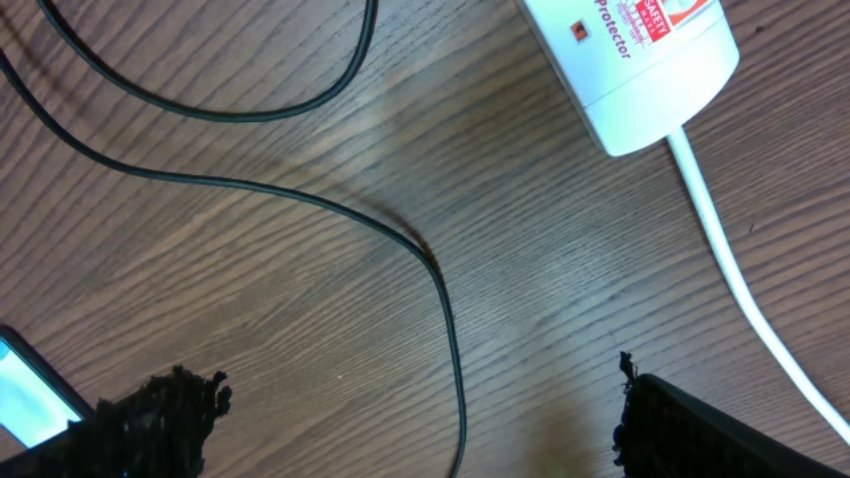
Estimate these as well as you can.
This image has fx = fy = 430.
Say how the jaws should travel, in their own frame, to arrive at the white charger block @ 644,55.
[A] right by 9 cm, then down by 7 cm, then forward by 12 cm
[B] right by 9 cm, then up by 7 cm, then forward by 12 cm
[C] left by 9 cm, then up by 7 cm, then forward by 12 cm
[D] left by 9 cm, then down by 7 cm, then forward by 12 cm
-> B
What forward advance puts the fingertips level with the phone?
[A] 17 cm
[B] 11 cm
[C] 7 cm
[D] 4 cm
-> A
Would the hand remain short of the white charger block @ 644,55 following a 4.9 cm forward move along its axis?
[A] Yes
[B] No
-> A
